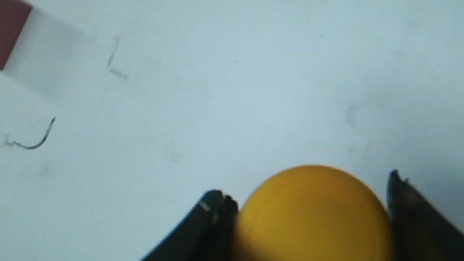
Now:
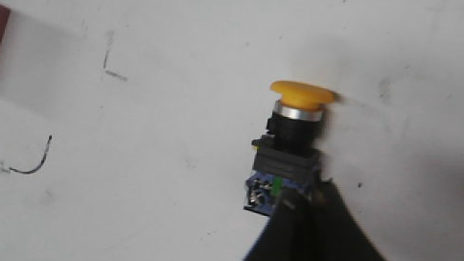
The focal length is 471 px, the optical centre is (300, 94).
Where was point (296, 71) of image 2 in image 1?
[275, 90]
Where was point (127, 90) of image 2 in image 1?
[127, 88]
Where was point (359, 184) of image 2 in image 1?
hidden
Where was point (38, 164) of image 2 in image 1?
[40, 142]
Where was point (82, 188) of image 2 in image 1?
[75, 169]
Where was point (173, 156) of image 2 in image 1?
[159, 151]
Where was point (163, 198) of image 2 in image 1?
[146, 186]
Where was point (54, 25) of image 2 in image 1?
[70, 24]
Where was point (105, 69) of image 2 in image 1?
[109, 67]
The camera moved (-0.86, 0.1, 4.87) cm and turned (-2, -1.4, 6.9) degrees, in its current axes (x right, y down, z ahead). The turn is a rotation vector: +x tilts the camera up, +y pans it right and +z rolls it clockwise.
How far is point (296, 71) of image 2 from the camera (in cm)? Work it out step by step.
Match in image 1: (275, 90)
Lens distortion: small
With the camera's turn undone = (275, 90) rotated by (2, 1.4, -6.9) degrees = (285, 76)
Shift in x = 285 − 296 = -11 px
Pixels from centre = 285 − 300 = -15 px
Depth = (focal length × move right − pixels from centre × move ahead) ÷ shift = (471 × (-0.86) − (-15) × 4.87) ÷ (-11) = (-405.06 − (-73.05)) ÷ (-11) = -332.01 ÷ (-11) = 30.2 cm
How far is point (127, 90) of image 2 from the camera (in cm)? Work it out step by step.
Match in image 1: (127, 88)
Lens distortion: small
With the camera's turn undone = (127, 88) rotated by (2, 1.4, -6.9) degrees = (139, 92)
Shift in x = 139 − 127 = 12 px
Pixels from centre = 139 − 300 = -161 px
Depth = (focal length × move right − pixels from centre × move ahead) ÷ shift = (471 × (-0.86) − (-161) × 4.87) ÷ 12 = (-405.06 − (-784.07)) ÷ 12 = 379.01 ÷ 12 = 31.6 cm
